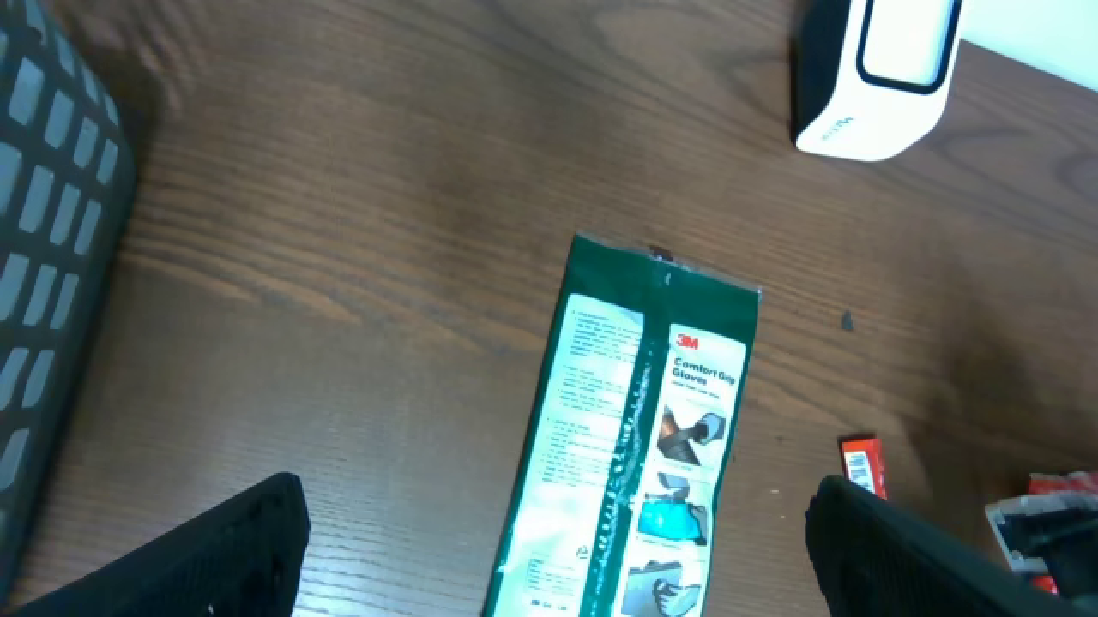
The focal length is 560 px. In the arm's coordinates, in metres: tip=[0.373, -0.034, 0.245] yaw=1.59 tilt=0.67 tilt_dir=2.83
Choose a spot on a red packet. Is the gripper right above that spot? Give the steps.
Red packet: pixel (863, 460)
Spot straight below the gripper: (447, 431)
Error right in the image ≈ 0.295 m
Error up in the image ≈ -0.020 m
Image right, in the arm's axes = (cos(yaw), sin(yaw)) = (cos(1.59), sin(1.59)) = (-0.019, 1.000)
Image up, in the arm's axes = (-sin(yaw), cos(yaw)) = (-1.000, -0.019)
Move = error right × image right + error up × image up = 0.295 × (-0.019, 1.000) + (-0.020) × (-1.000, -0.019) = (0.014, 0.295) m
Goal = tip + move = (0.373, -0.034) + (0.014, 0.295) = (0.387, 0.261) m
Length of the move = √(0.014² + 0.295²) = 0.295 m
Lined up (within 0.02 m)? 0.295 ≥ 0.02, so no
